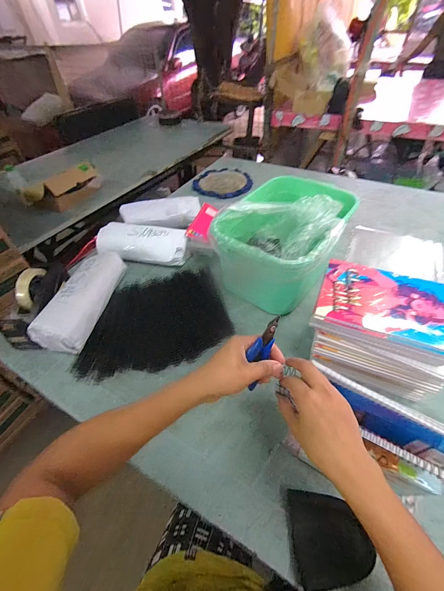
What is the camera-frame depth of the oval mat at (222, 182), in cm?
108.6
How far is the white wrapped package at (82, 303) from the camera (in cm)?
61.9
